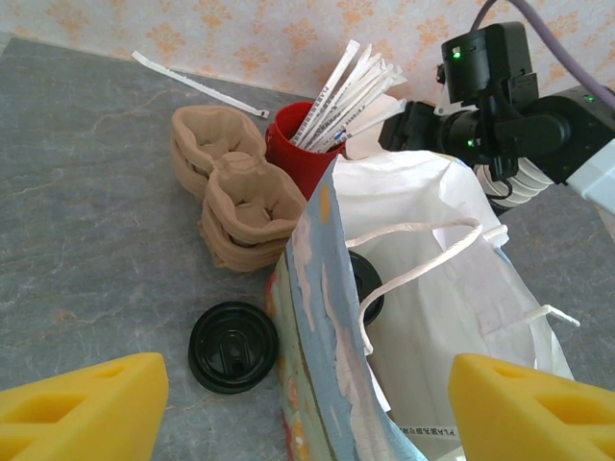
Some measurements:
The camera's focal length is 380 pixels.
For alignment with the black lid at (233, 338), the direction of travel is left.
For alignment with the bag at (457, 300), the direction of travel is right.
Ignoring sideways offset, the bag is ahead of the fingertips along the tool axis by 187 millimeters.
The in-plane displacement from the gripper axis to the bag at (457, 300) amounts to 124 millimeters right and 114 millimeters down.
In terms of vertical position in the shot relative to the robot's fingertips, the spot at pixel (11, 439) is further down.
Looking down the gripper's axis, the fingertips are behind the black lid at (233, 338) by 242 millimeters.
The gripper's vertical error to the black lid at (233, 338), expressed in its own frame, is 206 millimeters down.
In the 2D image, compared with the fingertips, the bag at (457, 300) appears higher.
